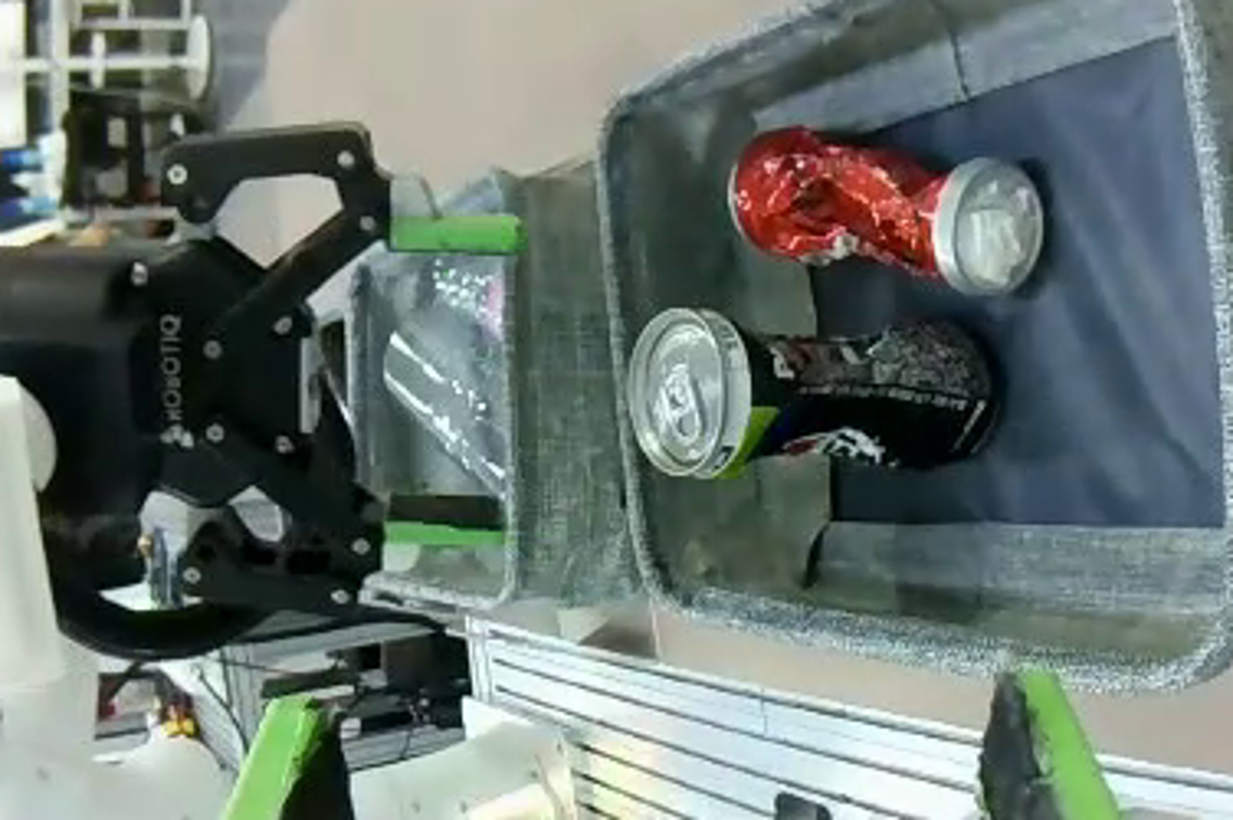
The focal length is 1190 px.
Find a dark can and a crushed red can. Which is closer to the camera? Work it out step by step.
Dark can: at (723, 398), depth ≈ 37.2 cm
Crushed red can: at (818, 201), depth ≈ 45.2 cm
Compare the depths: 37.2 < 45.2
Answer: dark can
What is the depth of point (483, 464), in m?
0.804
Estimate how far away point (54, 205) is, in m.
4.930
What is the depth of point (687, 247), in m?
0.527
